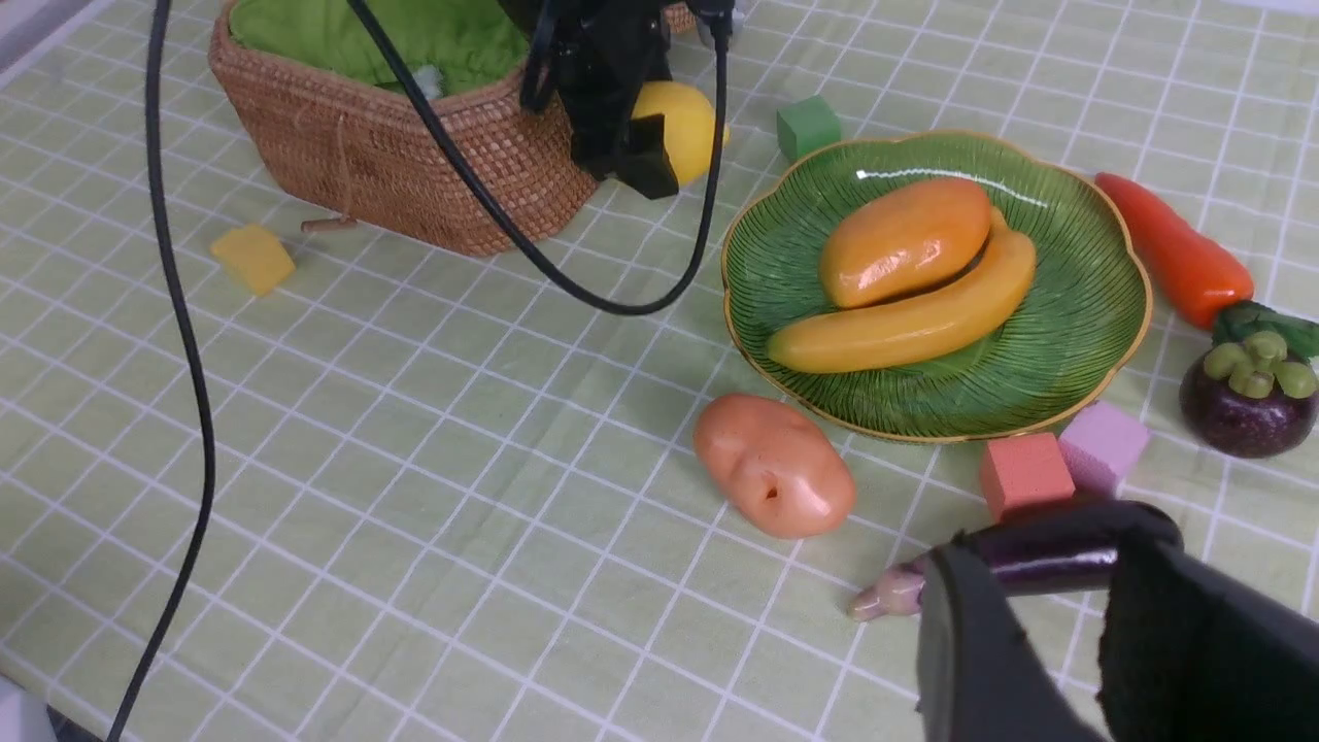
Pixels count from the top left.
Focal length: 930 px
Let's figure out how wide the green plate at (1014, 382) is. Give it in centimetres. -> 24.7
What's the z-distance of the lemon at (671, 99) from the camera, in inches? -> 21.3
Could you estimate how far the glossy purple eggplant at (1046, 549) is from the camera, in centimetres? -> 46.0
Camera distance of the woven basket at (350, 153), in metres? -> 0.638
